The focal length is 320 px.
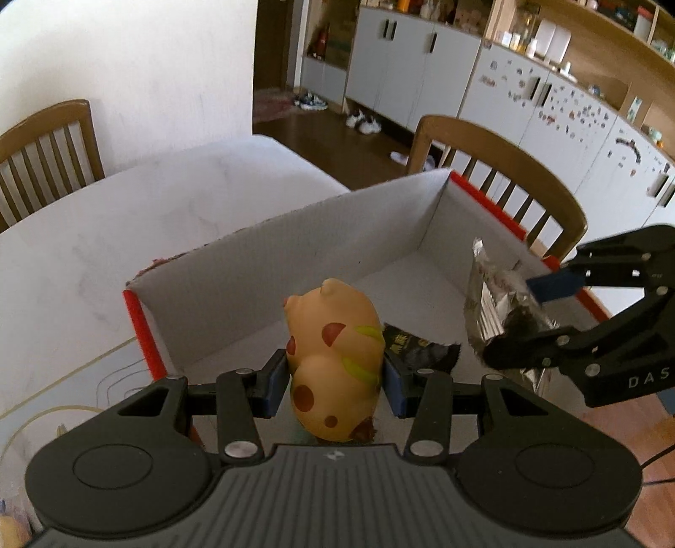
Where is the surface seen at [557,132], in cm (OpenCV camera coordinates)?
(110.8, -76.0, 115.9)

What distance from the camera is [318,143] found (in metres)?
1.975

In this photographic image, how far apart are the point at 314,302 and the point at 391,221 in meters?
0.165

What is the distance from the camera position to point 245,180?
391 mm

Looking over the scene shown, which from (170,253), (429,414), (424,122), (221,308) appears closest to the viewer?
(429,414)

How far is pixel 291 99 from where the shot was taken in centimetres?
244.0

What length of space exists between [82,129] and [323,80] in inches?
84.87

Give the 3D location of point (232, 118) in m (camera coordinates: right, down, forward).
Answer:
(-0.381, -0.623, 1.035)

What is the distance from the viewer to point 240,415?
7.4cm

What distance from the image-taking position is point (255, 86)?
247.1 centimetres

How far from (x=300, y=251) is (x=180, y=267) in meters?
0.089

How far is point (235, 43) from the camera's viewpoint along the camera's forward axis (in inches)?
31.71

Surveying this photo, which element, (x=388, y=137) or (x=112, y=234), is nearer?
(x=112, y=234)

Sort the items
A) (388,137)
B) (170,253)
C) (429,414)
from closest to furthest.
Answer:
(429,414) < (170,253) < (388,137)

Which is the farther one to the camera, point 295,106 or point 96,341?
point 295,106

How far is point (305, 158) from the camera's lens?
1.840 metres

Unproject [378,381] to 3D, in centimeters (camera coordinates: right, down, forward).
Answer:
(1.8, 3.9, 12.6)

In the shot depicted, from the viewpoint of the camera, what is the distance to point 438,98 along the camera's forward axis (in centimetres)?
160.6

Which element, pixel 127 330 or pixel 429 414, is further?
pixel 127 330

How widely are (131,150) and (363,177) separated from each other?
4.161 feet

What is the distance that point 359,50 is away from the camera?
182.8cm

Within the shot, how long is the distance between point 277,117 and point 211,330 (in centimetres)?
239.2

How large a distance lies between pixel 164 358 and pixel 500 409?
5.84 inches
